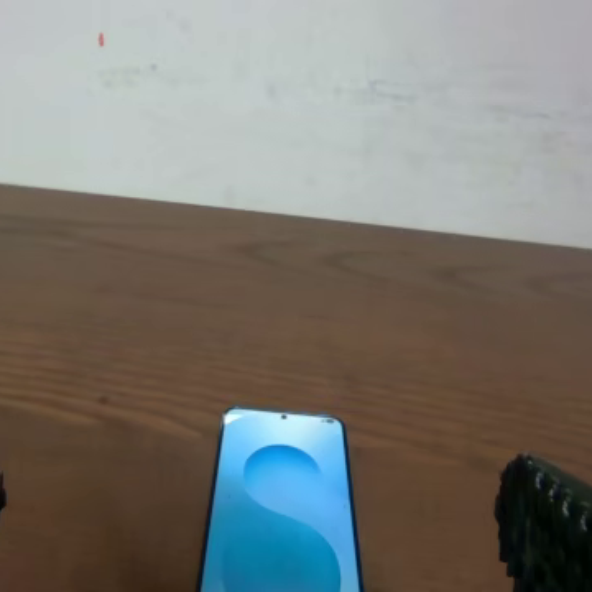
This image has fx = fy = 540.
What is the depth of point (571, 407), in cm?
37.2
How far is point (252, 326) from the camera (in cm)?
42.3
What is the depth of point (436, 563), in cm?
26.4
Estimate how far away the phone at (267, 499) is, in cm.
28.7
